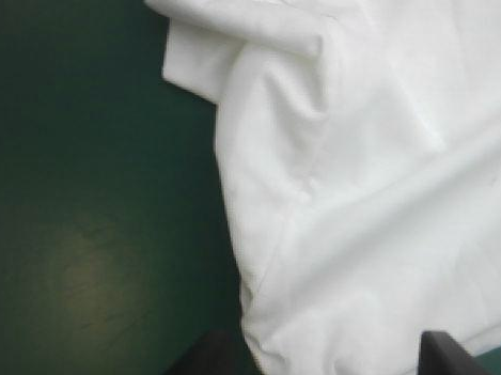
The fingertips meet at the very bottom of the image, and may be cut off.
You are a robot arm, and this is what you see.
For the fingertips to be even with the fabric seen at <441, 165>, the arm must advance 5.9 inches.
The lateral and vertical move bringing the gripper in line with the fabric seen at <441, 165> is 2.2 inches right and 0.4 inches up.
